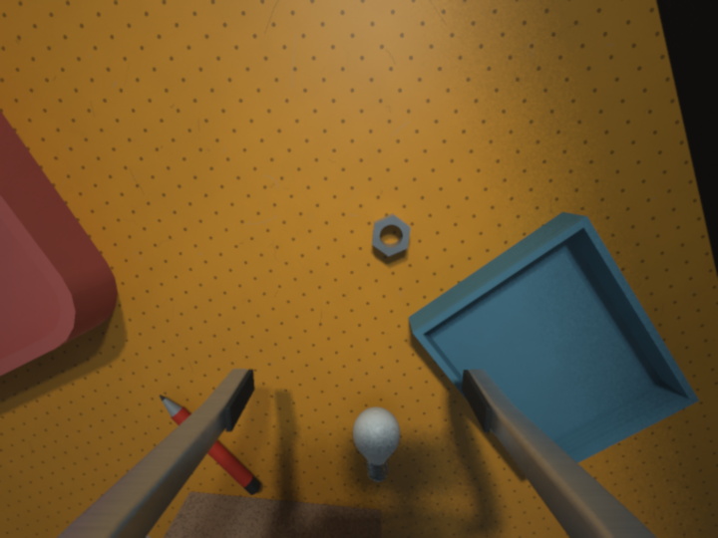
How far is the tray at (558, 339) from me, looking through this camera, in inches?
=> 7.6 in
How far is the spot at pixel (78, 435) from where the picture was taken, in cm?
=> 22.8 cm
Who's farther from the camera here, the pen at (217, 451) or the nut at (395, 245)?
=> The pen
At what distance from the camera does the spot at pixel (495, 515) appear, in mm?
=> 234 mm
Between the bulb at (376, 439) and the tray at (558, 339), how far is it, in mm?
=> 123 mm
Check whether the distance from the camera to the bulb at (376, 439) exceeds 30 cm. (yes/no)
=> No
